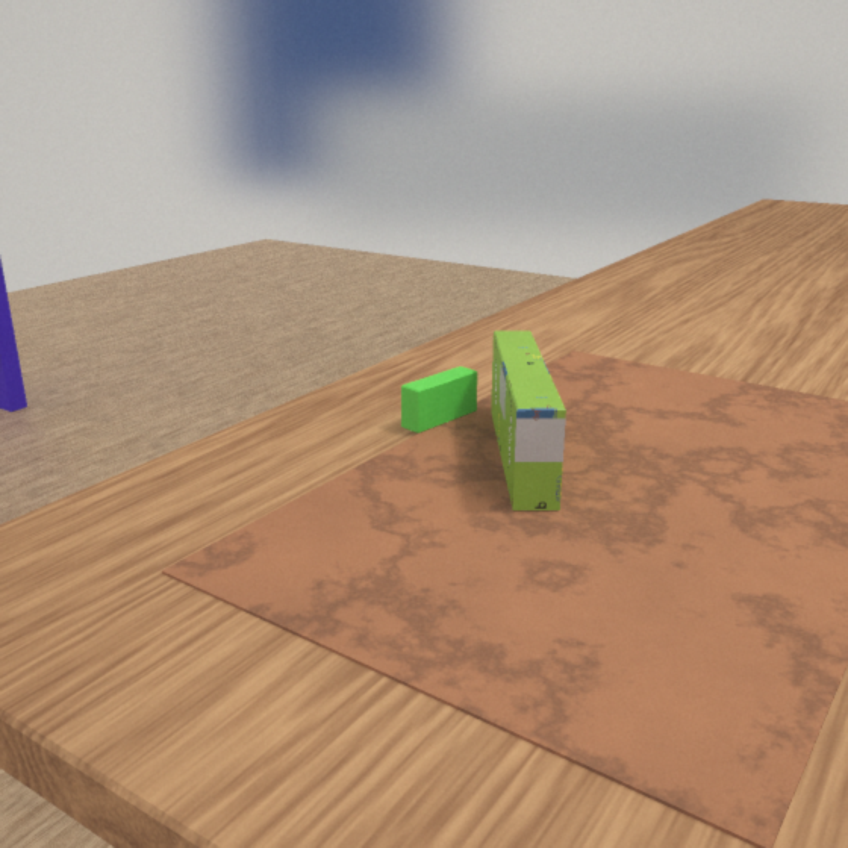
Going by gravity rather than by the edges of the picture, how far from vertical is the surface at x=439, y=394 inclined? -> approximately 1 deg
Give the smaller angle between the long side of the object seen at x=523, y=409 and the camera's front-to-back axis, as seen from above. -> approximately 0 deg
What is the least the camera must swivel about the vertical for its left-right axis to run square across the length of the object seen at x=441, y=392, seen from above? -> approximately 45 deg
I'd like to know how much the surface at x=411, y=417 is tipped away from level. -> approximately 90 deg
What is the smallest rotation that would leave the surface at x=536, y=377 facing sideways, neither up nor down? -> approximately 90 deg
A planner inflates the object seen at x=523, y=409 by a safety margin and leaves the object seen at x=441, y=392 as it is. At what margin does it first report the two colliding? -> approximately 9 mm
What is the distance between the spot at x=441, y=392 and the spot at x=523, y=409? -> approximately 121 mm
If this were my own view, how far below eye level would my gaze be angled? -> approximately 22 deg
